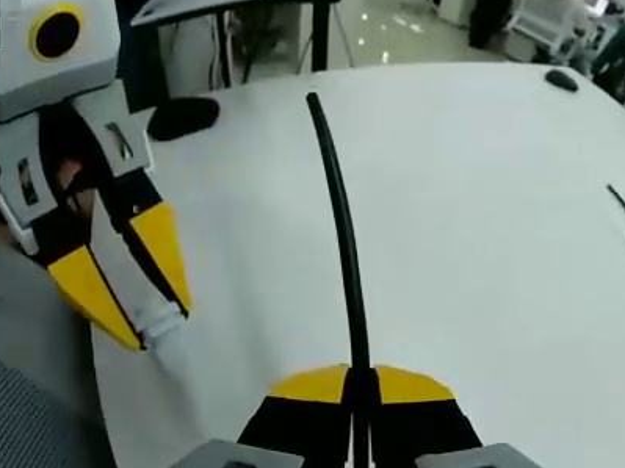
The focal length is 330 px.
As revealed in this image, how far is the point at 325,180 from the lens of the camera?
13.44 inches

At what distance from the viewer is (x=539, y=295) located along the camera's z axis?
253 millimetres

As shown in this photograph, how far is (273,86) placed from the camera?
0.470 metres

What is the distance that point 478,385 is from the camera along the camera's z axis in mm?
208

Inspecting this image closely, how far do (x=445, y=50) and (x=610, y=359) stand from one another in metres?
3.306

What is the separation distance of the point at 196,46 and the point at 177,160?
145.6 cm

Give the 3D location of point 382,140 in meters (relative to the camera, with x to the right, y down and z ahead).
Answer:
(0.086, -0.115, 0.389)

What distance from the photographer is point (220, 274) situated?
27.0 centimetres

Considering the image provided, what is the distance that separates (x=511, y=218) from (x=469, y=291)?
0.384 ft

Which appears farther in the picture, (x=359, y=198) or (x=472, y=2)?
(x=472, y=2)

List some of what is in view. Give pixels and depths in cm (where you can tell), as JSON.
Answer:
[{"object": "black cable", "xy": [342, 224]}, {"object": "gland", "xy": [163, 321], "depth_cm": 12.0}]

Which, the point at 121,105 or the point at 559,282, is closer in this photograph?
the point at 121,105

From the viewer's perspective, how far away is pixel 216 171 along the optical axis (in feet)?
1.144

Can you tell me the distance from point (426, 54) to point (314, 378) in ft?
10.501

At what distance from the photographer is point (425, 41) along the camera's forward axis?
283.2 centimetres

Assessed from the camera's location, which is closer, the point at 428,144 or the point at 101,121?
the point at 101,121

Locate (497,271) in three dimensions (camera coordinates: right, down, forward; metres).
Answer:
(0.169, 0.038, 0.272)

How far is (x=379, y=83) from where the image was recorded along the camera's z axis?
1.600 feet
